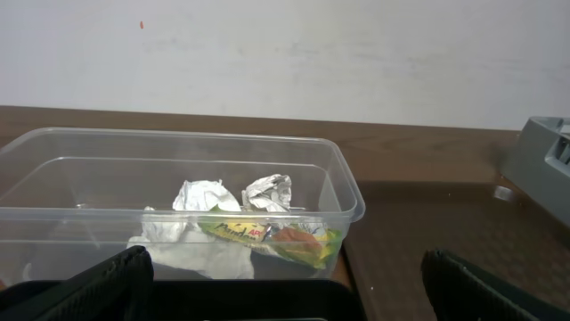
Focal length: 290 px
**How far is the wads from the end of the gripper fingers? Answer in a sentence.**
Measured from the fingertips, the wads are 23.5 cm away.

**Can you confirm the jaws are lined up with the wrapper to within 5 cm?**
Nope

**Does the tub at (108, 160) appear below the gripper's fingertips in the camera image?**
Nope.

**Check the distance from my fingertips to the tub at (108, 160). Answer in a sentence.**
The straight-line distance between the gripper tips and the tub is 29.9 cm.

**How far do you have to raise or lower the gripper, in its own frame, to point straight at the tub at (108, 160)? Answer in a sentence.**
The TCP, moving up or down in gripper coordinates to center on the tub at (108, 160), needs to go 6.7 cm down.

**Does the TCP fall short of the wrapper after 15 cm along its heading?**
Nope

